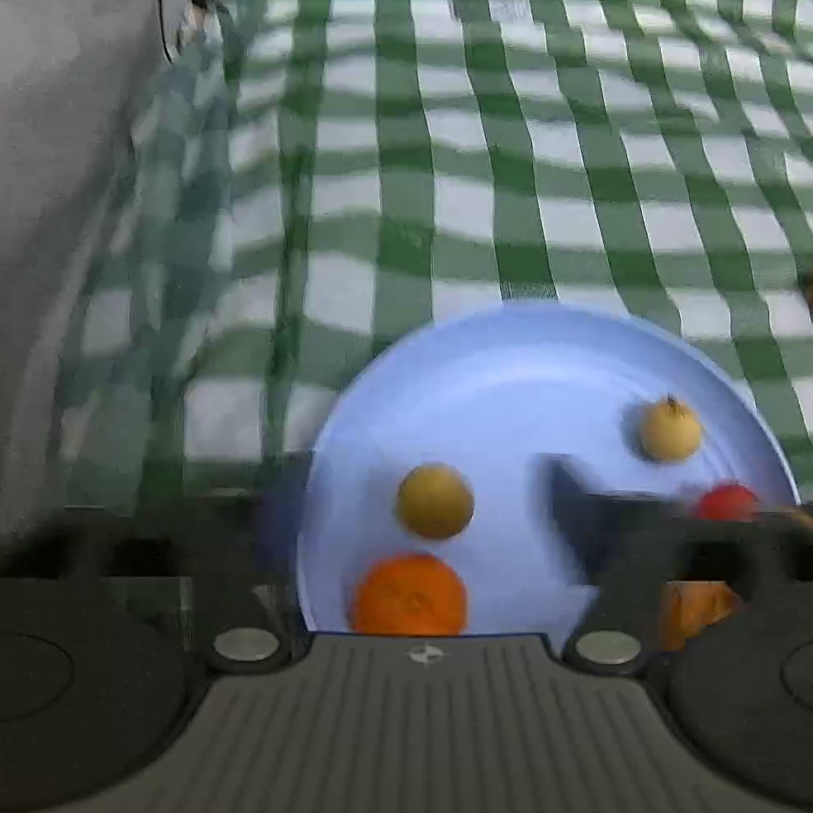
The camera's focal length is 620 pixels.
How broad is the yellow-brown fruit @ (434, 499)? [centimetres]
About 2.6 cm
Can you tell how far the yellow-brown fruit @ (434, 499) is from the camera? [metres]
About 0.199 m
